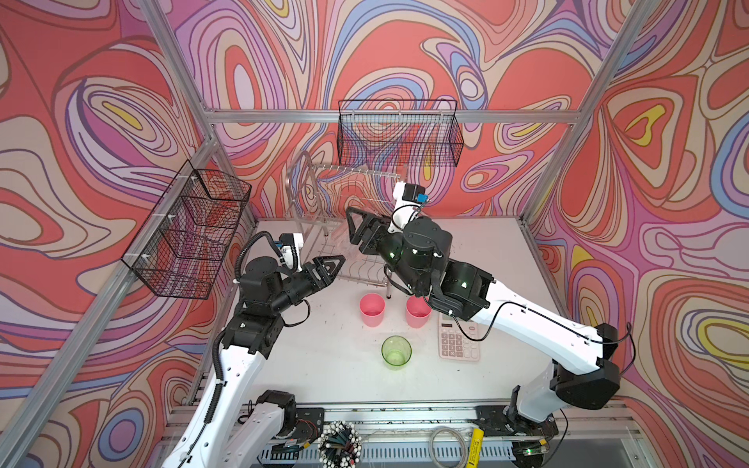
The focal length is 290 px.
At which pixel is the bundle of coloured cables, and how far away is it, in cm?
(340, 439), 60.2 cm
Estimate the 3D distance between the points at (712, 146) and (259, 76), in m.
1.10
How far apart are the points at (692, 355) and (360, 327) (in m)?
0.79
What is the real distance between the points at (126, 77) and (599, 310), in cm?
137.9
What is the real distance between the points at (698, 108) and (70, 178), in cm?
125.0
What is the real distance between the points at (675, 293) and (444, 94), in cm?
79.1
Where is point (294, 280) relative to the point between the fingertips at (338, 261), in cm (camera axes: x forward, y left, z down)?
-9.2, 8.0, 3.5
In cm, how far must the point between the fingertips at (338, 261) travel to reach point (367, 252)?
19.4
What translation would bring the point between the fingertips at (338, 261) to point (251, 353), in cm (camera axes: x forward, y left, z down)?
-21.6, 11.6, 14.1
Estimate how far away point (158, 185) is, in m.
0.74
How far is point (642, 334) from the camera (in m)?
0.72
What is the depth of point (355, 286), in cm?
96.8
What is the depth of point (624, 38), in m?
0.76
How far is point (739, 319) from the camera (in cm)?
53.1
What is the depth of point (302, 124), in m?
0.97
